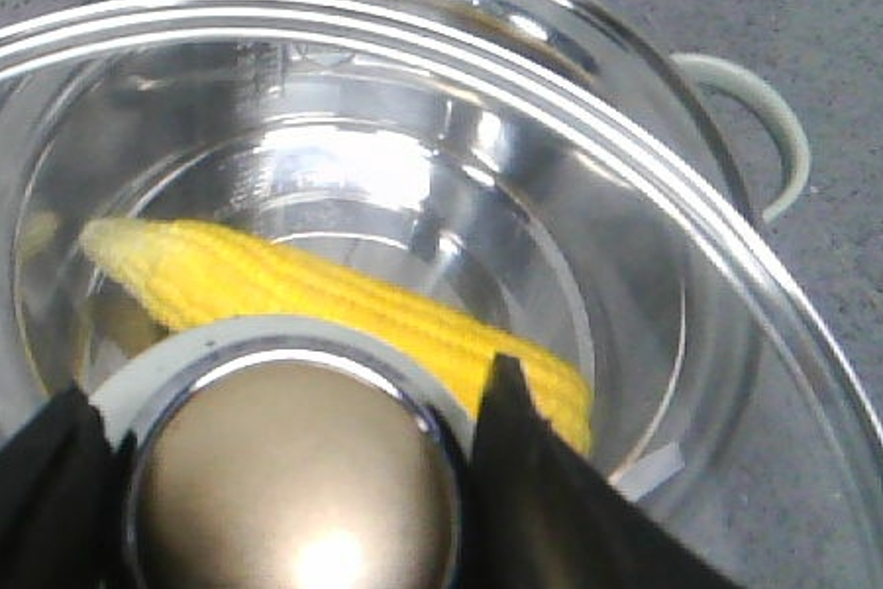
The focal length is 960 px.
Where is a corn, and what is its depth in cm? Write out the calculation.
Position in the image: (193, 271)
Edge pixels: (81, 242), (588, 395)
Apparent size = √((588 − 81)² + (395 − 242)²) = 530 px
True size ≈ 17.7 cm
Depth = focal length × true size ÷ apparent size = 960 × 17.7 ÷ 530 = 32.1 cm
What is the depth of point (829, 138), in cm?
48.0
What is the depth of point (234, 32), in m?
0.186
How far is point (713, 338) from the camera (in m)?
0.274
